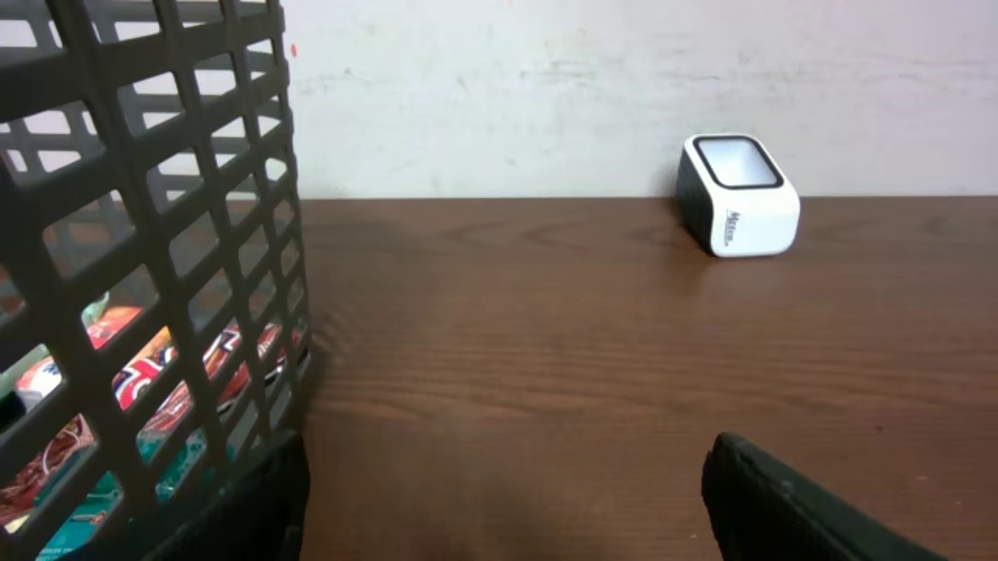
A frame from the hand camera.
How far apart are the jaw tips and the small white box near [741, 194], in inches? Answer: About 17.4 in
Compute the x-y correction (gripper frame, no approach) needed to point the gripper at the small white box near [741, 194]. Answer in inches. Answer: Right 8.6 in / down 2.3 in
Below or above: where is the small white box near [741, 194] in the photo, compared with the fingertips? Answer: Above
